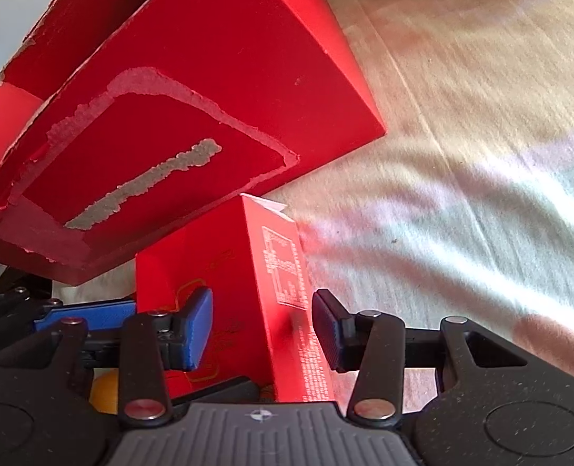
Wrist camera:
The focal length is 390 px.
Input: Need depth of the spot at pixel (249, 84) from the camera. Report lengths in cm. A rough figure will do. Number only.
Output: 14
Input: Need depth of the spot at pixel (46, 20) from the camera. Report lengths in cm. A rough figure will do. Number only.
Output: 25
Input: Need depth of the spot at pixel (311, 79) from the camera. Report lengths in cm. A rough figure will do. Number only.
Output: 15
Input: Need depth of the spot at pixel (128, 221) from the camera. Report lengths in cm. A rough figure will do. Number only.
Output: 22
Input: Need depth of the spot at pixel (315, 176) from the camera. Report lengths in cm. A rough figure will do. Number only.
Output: 20
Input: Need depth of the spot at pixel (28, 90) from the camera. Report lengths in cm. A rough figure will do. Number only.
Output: 31
